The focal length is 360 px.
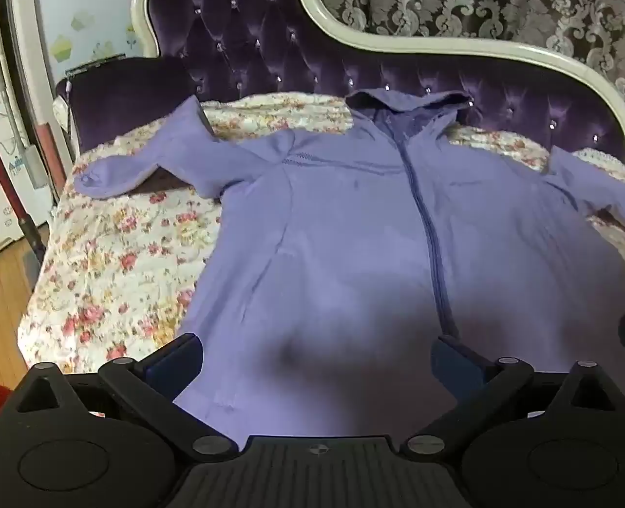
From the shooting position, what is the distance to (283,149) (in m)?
0.469

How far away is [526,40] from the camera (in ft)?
1.821

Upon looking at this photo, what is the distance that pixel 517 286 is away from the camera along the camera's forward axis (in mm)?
274

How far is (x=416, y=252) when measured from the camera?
31.7 centimetres

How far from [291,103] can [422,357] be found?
68.6 cm

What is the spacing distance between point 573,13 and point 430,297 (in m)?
0.672

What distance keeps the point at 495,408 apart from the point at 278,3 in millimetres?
939

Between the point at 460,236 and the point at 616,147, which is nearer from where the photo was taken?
the point at 460,236

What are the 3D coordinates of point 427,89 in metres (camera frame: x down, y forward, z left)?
(-0.350, 0.688, -0.243)

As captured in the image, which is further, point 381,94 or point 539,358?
point 381,94

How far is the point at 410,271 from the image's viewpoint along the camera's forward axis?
0.989ft

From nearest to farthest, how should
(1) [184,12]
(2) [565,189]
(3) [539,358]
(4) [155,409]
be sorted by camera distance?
(4) [155,409] → (3) [539,358] → (2) [565,189] → (1) [184,12]

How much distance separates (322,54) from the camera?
2.545 ft

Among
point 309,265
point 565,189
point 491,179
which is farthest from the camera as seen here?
point 491,179

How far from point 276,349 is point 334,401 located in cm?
5.6

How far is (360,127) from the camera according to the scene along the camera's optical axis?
58.3 cm

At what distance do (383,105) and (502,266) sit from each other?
0.406 m

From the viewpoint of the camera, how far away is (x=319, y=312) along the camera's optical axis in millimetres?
269

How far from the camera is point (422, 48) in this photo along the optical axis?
67.4 centimetres

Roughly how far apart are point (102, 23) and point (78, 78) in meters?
0.289

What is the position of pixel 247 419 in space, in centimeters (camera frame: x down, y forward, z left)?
(10.3, 20.7, 4.0)

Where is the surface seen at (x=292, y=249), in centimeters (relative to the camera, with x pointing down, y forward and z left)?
(-0.4, 33.0, 1.8)

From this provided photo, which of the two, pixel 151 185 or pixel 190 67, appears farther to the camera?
pixel 190 67
